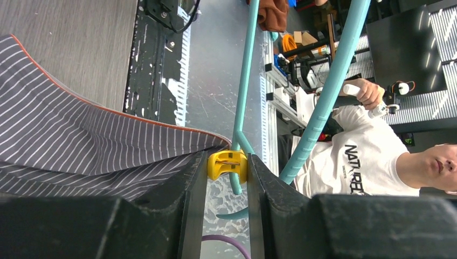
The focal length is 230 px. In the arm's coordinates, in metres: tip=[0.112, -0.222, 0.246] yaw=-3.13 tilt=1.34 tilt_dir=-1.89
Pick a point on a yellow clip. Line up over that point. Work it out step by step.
Yellow clip: pixel (227, 161)
Spot straight below the gripper: (74, 177)
Offset right in the picture ≈ -0.013 m, ignoring height (the point only appears right of the landing spot because of the viewpoint)
Offset up in the picture ≈ -0.004 m
Picture right, in the arm's axes = (cos(yaw), sin(yaw)) = (cos(-3.13), sin(-3.13)) = (-1.000, -0.012)
Picture up, in the arm's axes = (-sin(yaw), cos(yaw)) = (0.012, -1.000)
Move = offset right × picture right + offset up × picture up = -0.013 × (-1.000, -0.012) + (-0.004) × (0.012, -1.000) = (0.013, 0.004) m
New position = tip + move = (0.112, -0.222) + (0.013, 0.004) = (0.125, -0.218) m
Distance to move = √(0.013² + 0.004²) = 0.014 m
Lined up to begin with (within 0.02 m)? 0.014 < 0.02, so yes
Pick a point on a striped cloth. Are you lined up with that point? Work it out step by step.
Striped cloth: pixel (81, 149)
Spot straight below the gripper: (74, 177)
Offset right in the picture ≈ 0.002 m
Offset up in the picture ≈ 0.033 m
Picture right, in the arm's axes = (cos(yaw), sin(yaw)) = (cos(-3.13), sin(-3.13)) = (-1.000, -0.012)
Picture up, in the arm's axes = (-sin(yaw), cos(yaw)) = (0.012, -1.000)
Move = offset right × picture right + offset up × picture up = 0.002 × (-1.000, -0.012) + 0.033 × (0.012, -1.000) = (-0.002, -0.033) m
New position = tip + move = (0.112, -0.222) + (-0.002, -0.033) = (0.110, -0.255) m
Distance to move = √((-0.002)² + (-0.033)²) = 0.033 m
Lined up (within 0.02 m)? 0.033 ≥ 0.02, so no
